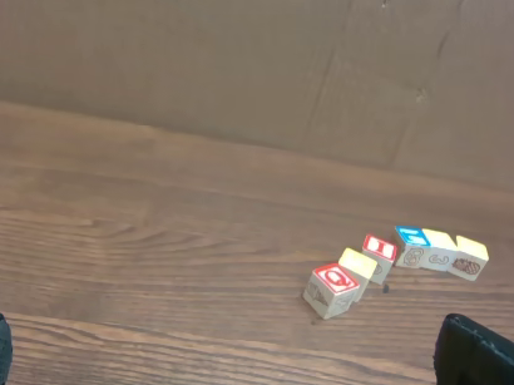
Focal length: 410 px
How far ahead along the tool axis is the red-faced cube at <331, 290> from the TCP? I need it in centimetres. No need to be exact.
18 centimetres or so.

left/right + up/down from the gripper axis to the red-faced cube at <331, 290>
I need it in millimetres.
The alignment correction needed for the red-faced cube at <331, 290> in the gripper frame is 91 millimetres to the right and 140 millimetres down.

